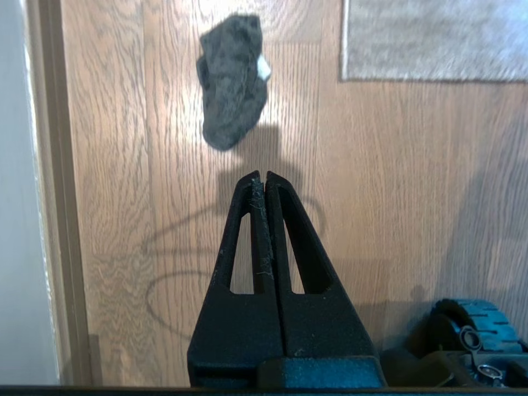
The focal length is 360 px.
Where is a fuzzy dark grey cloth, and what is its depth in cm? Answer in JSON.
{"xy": [233, 86], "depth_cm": 46.6}
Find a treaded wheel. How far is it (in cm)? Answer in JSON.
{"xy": [455, 314], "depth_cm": 51.6}
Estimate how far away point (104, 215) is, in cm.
56.6
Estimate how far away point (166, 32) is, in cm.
50.9
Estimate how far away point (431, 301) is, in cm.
58.7
